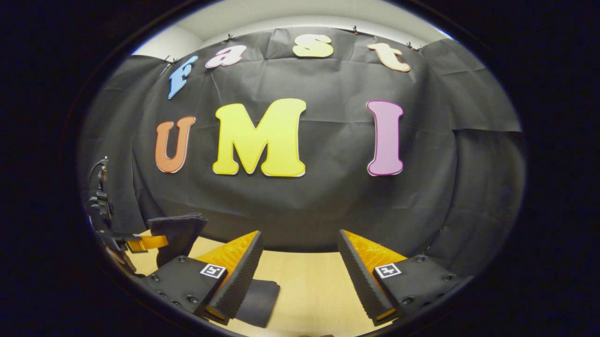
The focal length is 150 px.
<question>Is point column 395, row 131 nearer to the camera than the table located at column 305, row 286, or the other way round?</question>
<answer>The closer one is the table located at column 305, row 286.</answer>
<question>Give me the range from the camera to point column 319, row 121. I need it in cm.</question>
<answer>52.2 cm or so.</answer>
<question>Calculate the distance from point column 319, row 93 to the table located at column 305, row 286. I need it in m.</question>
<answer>Straight line: 0.820 m.</answer>
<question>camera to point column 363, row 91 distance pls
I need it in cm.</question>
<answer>About 51.1 cm from the camera.</answer>
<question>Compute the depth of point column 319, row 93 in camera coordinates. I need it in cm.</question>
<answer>52.8 cm from the camera.</answer>
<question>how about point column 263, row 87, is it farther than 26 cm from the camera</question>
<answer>Yes</answer>
